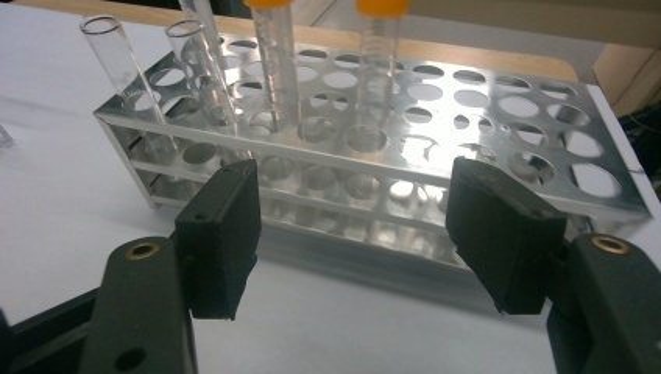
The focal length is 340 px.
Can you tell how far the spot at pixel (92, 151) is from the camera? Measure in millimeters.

From where the picture was taken, the spot at pixel (92, 151) is about 254 mm away.

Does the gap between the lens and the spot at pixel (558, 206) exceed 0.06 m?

Yes.

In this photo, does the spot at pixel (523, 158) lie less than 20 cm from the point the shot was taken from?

Yes.

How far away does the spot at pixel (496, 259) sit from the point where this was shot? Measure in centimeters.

The distance from the camera to the spot at pixel (496, 259) is 8.1 cm.

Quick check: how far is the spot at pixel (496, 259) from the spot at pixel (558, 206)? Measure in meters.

A straight line from the spot at pixel (496, 259) to the spot at pixel (558, 206) would be 0.071 m long.

